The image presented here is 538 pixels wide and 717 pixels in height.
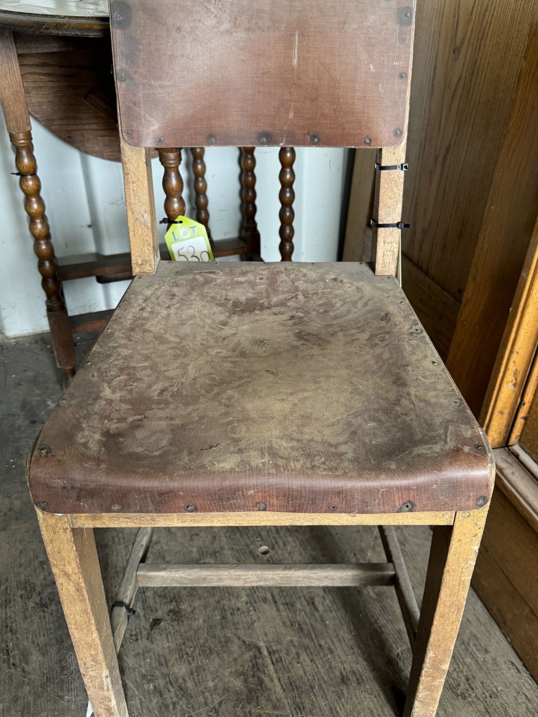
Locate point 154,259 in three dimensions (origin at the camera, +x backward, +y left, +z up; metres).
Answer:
(-0.96, 0.18, 0.16)

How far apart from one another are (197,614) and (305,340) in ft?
1.85

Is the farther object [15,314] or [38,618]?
[15,314]

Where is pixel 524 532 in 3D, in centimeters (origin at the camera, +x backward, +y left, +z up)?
(-95, -39, -27)

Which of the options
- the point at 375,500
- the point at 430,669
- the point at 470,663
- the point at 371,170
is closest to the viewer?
the point at 375,500

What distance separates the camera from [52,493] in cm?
62

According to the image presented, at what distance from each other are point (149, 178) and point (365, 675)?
2.75 feet

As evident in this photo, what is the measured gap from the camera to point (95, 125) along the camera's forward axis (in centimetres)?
141

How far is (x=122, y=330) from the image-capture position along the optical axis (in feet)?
2.65

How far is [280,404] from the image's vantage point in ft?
2.21

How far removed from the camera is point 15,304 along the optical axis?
178cm

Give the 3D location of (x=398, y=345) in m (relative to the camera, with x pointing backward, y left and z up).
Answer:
(-0.77, -0.16, 0.02)

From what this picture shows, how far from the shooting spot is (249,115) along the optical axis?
901 millimetres

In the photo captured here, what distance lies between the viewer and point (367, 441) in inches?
24.5

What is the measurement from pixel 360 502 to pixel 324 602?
0.56 meters

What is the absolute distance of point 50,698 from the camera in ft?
3.09

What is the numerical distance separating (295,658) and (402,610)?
204mm

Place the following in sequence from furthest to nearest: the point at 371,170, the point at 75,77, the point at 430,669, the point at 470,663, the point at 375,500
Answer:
1. the point at 371,170
2. the point at 75,77
3. the point at 470,663
4. the point at 430,669
5. the point at 375,500

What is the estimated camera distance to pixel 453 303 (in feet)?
4.33

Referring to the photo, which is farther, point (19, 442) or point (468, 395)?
point (19, 442)

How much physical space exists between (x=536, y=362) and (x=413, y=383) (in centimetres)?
32

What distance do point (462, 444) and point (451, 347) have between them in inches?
22.0

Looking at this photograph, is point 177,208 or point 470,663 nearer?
point 470,663
